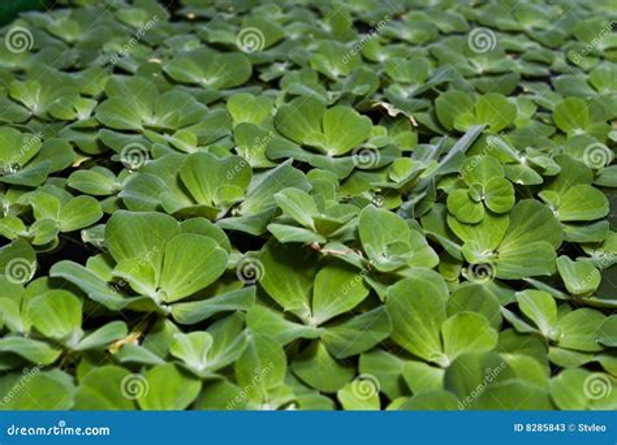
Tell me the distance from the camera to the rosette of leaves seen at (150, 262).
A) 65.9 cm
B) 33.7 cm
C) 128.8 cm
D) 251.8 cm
A

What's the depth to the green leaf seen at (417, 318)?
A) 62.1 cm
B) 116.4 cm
A

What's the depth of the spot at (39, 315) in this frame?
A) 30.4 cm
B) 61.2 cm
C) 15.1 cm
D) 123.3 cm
B

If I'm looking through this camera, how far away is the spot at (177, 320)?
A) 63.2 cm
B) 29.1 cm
A

